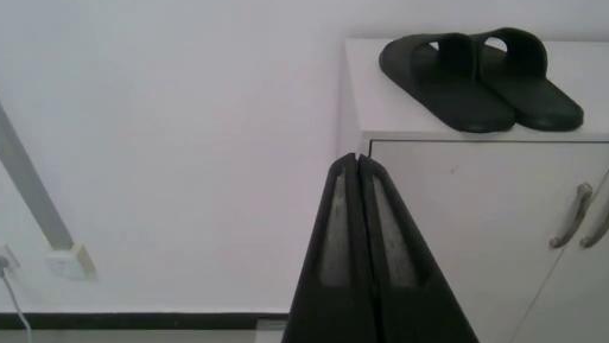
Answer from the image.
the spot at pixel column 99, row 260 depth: 930 mm
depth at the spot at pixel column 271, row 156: 754 mm
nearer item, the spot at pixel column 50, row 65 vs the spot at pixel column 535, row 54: The spot at pixel column 535, row 54
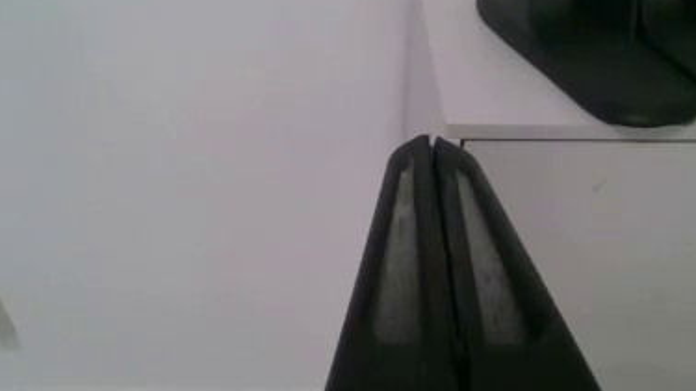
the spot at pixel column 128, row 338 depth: 952 mm
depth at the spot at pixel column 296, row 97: 692 mm
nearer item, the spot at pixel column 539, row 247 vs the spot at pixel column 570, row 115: The spot at pixel column 570, row 115
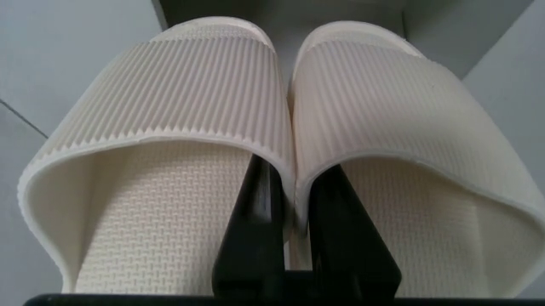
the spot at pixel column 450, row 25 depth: 291 mm
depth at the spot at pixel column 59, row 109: 353 mm
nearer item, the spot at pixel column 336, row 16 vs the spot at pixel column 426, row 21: The spot at pixel column 426, row 21
